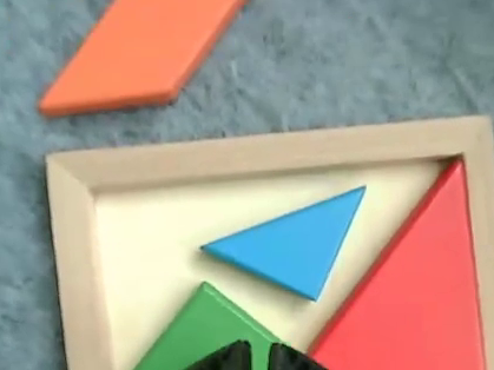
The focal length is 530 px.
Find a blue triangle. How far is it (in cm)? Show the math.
Pixel: (290, 243)
Opposite edges: (282, 215), (313, 300)
Size in the image = √((313 − 282)² + (300 − 215)²) = 90 px
Actual size ≈ 2.5 cm
Distance = focal length × actual size / size in the image = 530 × 2.5 / 90 = 14.7 cm
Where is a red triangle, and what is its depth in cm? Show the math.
Pixel: (426, 329)
Opposite edges: (312, 351), (481, 333)
Size in the image = √((481 − 312)² + (351 − 333)²) = 170 px
Actual size ≈ 4.7 cm
Distance = focal length × actual size / size in the image = 530 × 4.7 / 170 = 14.7 cm
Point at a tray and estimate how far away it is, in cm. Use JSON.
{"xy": [66, 293], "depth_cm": 13.7}
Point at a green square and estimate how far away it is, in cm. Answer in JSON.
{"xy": [196, 341], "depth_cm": 13.9}
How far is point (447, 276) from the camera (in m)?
0.146
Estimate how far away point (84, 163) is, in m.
0.137
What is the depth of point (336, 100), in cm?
15.4
